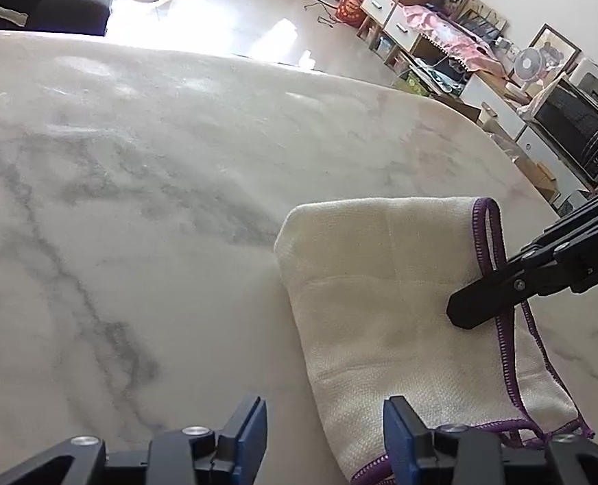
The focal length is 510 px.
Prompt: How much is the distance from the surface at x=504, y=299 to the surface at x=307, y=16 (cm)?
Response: 335.6 centimeters.

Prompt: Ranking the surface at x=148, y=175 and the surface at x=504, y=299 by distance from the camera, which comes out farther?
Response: The surface at x=148, y=175.

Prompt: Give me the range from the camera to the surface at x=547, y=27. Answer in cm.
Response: 220.6 centimeters.

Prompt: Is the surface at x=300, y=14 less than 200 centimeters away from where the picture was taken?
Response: Nope.

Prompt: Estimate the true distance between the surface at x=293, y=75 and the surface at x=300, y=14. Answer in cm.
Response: 303.1 centimeters.

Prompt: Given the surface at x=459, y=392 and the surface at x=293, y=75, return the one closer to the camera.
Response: The surface at x=459, y=392.

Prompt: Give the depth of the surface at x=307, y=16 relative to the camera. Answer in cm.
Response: 318.6 centimeters.

